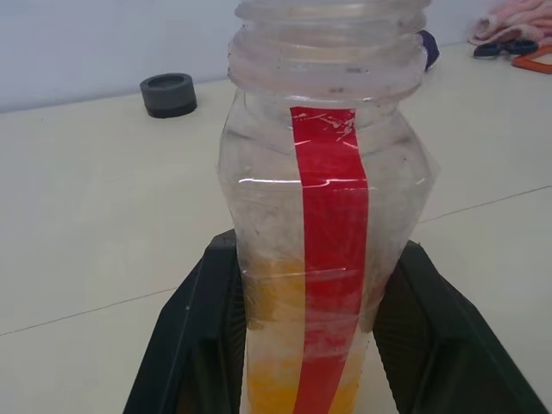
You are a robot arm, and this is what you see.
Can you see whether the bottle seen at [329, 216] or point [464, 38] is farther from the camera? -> point [464, 38]
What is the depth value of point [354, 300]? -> 2.7 inches
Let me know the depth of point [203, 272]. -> 2.7 inches
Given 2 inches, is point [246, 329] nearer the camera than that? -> no
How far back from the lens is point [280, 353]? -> 3.0 inches
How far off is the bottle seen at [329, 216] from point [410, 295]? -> 0.9 inches
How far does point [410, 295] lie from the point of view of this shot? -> 2.5 inches
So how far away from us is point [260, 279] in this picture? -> 2.7 inches
